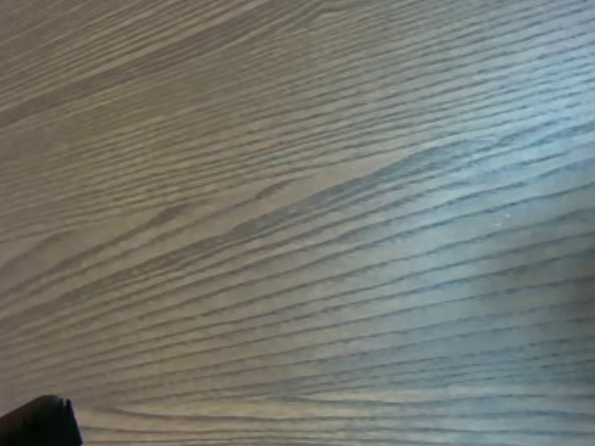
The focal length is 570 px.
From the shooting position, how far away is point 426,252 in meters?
0.28

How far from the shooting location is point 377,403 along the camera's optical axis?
300 millimetres

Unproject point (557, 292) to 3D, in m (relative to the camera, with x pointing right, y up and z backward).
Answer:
(0.122, -0.033, -0.257)

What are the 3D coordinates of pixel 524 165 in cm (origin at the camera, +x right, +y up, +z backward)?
(10.7, 2.7, -26.0)

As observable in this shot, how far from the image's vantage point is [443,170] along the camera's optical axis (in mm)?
276

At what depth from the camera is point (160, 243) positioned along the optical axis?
35.7 cm

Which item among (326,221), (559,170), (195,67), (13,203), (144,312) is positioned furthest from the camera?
(13,203)

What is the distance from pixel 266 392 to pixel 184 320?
0.07m

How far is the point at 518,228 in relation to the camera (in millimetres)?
262

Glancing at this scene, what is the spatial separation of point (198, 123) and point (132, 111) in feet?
0.17

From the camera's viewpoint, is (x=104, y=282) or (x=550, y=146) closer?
(x=550, y=146)

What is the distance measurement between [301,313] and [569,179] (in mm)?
155

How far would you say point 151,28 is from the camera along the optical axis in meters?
0.35

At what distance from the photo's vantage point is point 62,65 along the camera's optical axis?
15.07 inches

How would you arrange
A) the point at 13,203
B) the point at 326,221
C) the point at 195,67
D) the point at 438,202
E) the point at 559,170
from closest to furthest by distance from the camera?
1. the point at 559,170
2. the point at 438,202
3. the point at 326,221
4. the point at 195,67
5. the point at 13,203

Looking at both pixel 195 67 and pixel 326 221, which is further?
pixel 195 67

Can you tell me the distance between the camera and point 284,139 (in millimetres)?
314

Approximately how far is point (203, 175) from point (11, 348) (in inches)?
8.17

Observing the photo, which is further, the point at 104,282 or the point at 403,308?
the point at 104,282

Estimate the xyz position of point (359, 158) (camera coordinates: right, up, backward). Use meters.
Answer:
(0.033, 0.034, -0.296)

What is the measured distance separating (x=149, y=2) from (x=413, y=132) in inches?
7.24

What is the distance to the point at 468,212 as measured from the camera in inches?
10.73

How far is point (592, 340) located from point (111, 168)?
0.962ft
